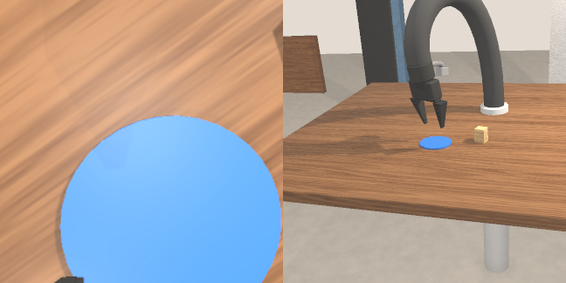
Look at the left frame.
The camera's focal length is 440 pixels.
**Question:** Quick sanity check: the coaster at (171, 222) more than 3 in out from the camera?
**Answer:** yes

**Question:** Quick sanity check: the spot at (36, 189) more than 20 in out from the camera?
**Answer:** no

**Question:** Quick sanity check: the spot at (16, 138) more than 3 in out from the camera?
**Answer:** yes

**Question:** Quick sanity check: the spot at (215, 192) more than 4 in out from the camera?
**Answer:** yes

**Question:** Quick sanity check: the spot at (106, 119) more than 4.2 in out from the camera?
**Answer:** yes

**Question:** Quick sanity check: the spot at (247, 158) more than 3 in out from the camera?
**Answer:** yes

